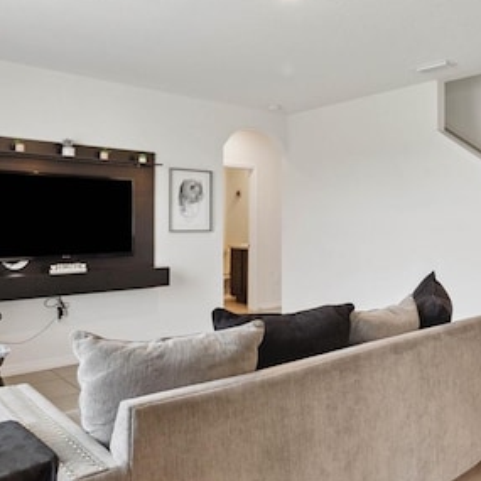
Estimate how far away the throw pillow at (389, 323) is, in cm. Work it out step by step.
Edges: (350, 329), (418, 312)
Actual size ~ 30.7 cm
Size in pixels = sqrt((418 - 350)**2 + (329 - 312)**2) = 70 px
Focal length ~ 530 px
Depth = focal length * actual size / size in pixels = 530 * 30.7 / 70 = 232.4 cm
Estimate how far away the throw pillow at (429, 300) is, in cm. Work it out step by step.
Edges: (430, 272), (445, 324)
Actual size ~ 26.1 cm
Size in pixels = sqrt((445 - 430)**2 + (324 - 272)**2) = 54 px
Depth = focal length * actual size / size in pixels = 530 * 26.1 / 54 = 256.2 cm
